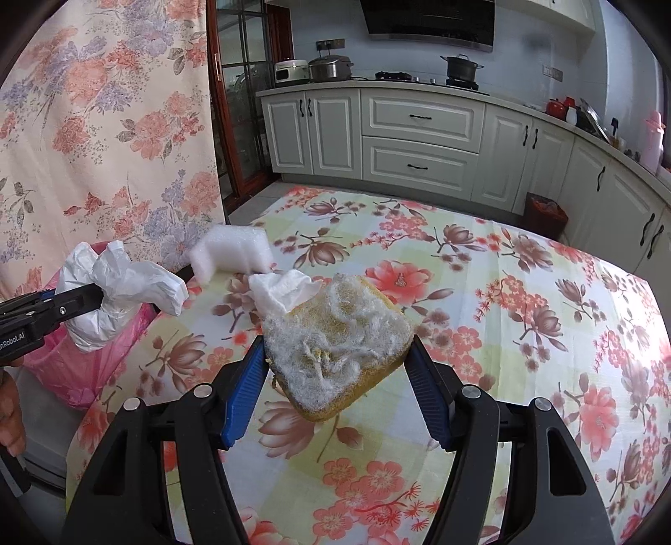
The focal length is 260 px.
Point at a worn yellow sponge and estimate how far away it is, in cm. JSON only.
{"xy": [339, 343], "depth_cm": 10.3}
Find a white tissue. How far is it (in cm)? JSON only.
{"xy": [129, 284], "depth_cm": 11.4}
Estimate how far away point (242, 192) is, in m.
1.85
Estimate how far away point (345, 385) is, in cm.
9.4
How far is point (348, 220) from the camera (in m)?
0.38
